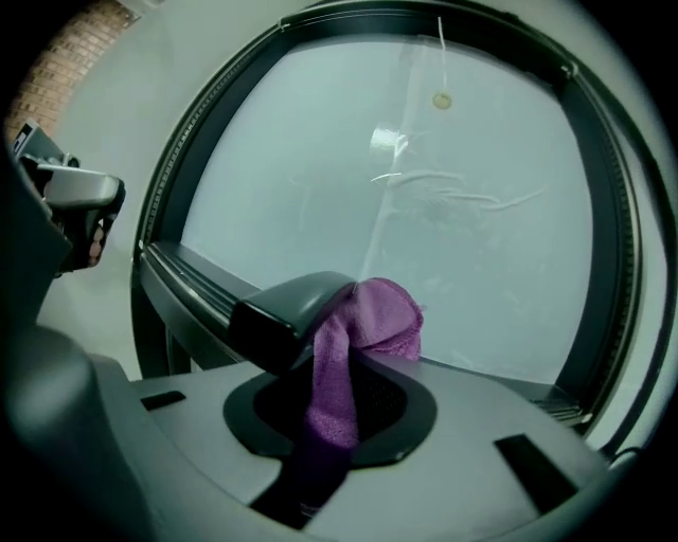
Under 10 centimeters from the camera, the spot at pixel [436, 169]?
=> No.
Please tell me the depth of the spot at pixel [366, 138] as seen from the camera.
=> 17.7 centimeters.
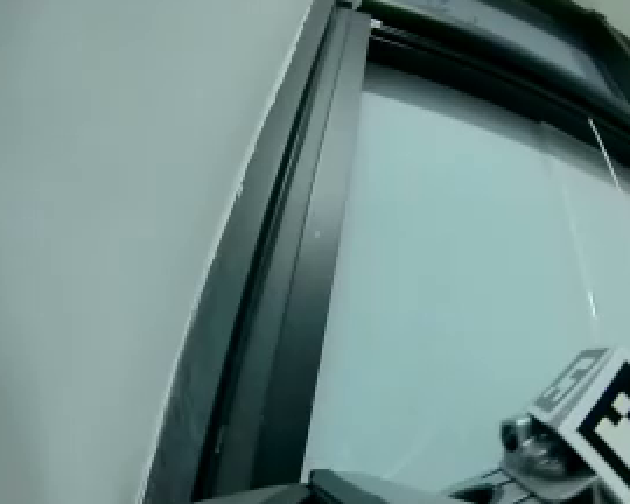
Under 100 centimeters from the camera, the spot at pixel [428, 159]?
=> Yes.
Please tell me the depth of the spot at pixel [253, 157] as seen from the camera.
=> 31.5 centimeters.
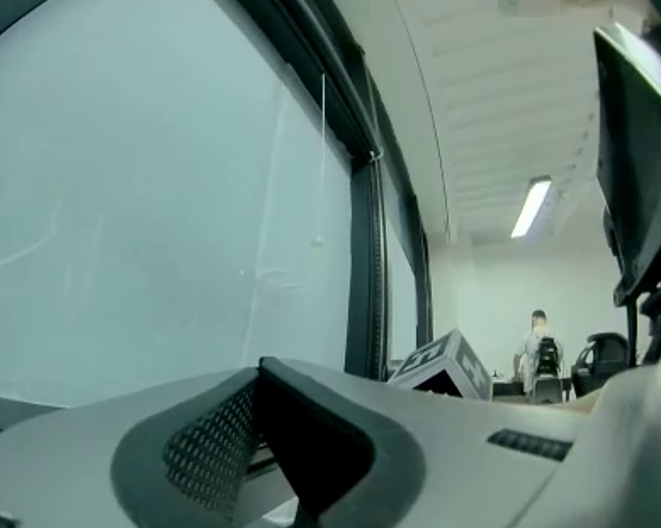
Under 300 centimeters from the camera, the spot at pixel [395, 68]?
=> Yes.
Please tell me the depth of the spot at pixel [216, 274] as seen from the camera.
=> 28.5 centimeters.
